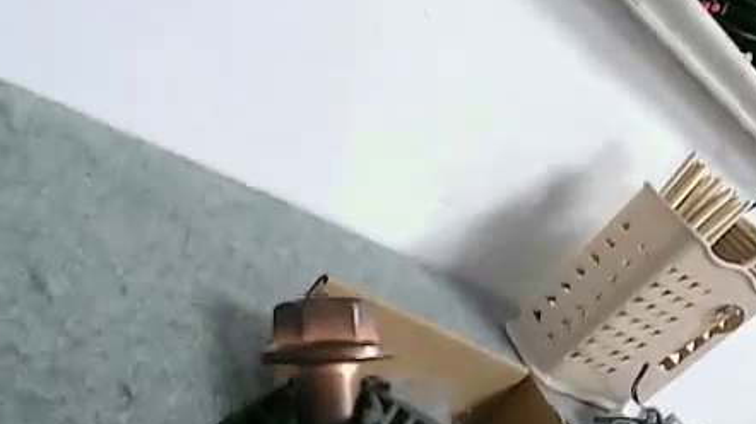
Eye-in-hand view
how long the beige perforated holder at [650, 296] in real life About 19.8 centimeters
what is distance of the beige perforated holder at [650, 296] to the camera About 56.2 centimeters
